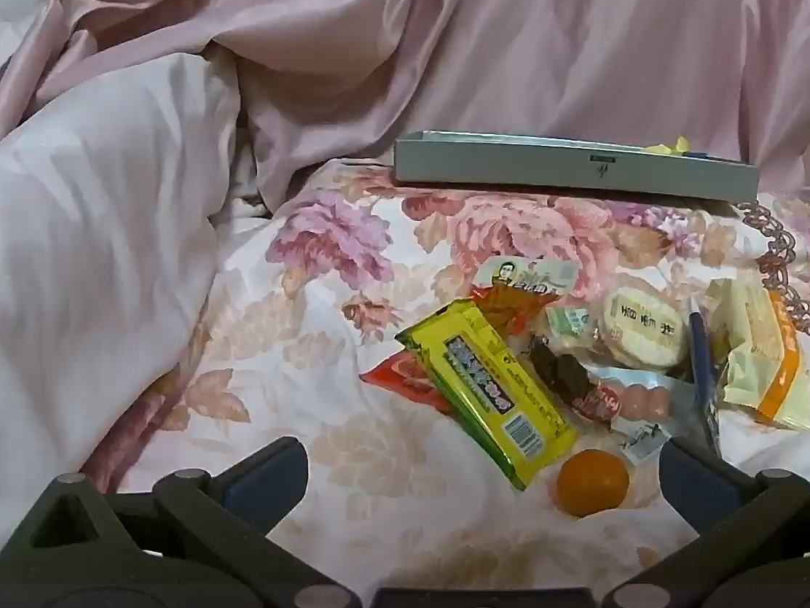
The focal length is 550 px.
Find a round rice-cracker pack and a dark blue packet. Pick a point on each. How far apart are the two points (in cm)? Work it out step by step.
Round rice-cracker pack: pixel (645, 328), depth ≈ 37.1 cm
Dark blue packet: pixel (699, 361), depth ≈ 32.9 cm
Difference in the image plane ≈ 3.2 cm
Depth difference = 37.1 − 32.9 = 4.2 cm
Straight-line distance = √(difference in the image plane² + depth difference²) = √(3.2² + 4.2²) = 5.3 cm
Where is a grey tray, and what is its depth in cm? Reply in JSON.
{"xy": [575, 166], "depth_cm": 46.1}
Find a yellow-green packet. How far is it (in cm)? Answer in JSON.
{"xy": [489, 391], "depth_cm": 29.9}
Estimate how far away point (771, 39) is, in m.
0.739
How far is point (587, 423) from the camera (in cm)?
31.3
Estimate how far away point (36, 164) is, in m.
0.200
